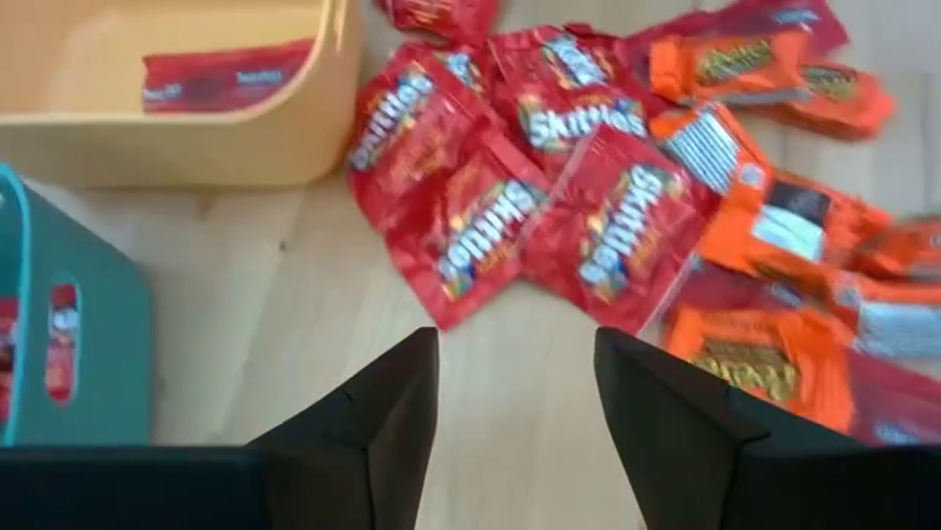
Query: Say how far the red candy packet at pixel [615, 233] is from the orange wrapper at pixel [775, 352].
Result: 8.1 centimetres
Query: The red candy packet at pixel [615, 233]: how wide?
Result: 6.7 centimetres
